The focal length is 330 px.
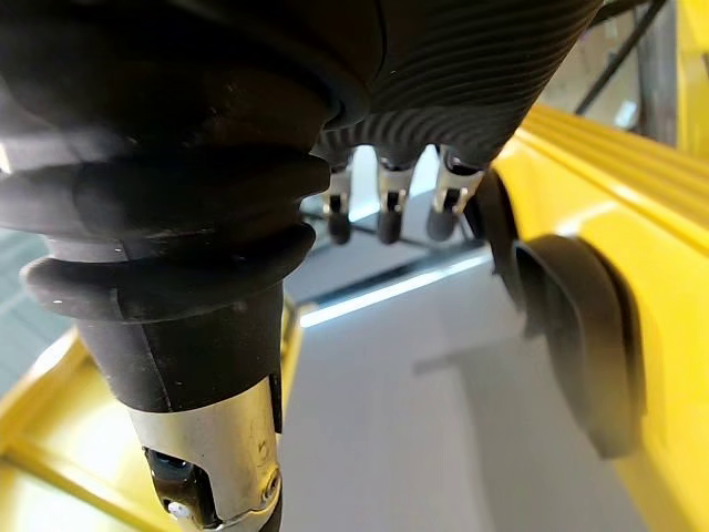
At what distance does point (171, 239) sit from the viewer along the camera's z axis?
5.2 cm

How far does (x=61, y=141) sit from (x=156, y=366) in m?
0.040

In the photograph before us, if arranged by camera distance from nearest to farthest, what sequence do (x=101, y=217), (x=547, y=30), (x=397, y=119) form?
(x=101, y=217) → (x=547, y=30) → (x=397, y=119)

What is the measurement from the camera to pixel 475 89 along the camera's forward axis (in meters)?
0.082

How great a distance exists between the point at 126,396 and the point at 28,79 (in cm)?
5.7

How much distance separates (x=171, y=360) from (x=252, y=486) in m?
0.045

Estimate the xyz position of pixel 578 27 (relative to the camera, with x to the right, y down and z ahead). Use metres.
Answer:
(0.049, -0.053, 0.069)

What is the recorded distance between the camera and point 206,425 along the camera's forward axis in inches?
2.86

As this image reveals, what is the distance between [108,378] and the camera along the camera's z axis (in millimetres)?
68

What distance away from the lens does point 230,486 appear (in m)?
0.083

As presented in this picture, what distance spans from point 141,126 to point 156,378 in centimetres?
4.6

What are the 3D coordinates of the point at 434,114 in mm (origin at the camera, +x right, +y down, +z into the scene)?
(25, -45, 91)

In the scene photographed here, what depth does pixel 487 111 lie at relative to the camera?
3.57 inches

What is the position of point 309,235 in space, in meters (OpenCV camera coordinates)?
(-0.007, -0.010, 0.072)

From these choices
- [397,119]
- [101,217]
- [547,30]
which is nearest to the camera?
[101,217]

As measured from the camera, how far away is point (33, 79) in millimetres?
38

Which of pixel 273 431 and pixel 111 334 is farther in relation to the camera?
pixel 273 431

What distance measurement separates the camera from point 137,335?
60mm

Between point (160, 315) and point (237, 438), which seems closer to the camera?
point (160, 315)

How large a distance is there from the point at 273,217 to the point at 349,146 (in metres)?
0.062

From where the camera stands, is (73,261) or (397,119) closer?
(73,261)

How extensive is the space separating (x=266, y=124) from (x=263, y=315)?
3.6 cm

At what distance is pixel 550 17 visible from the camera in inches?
2.56
